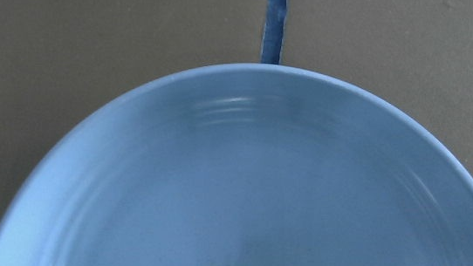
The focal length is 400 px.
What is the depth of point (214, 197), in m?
0.173
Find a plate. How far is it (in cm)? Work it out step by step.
Pixel: (149, 177)
Edge pixels: (29, 177), (471, 177)
Size in pixels = 471 − 29 = 442 px
True size ≈ 18.0 cm
Depth = focal length × true size ÷ size in pixels = 400 × 18.0 ÷ 442 = 16.3 cm
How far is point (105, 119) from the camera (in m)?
0.164
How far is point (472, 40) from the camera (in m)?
0.184
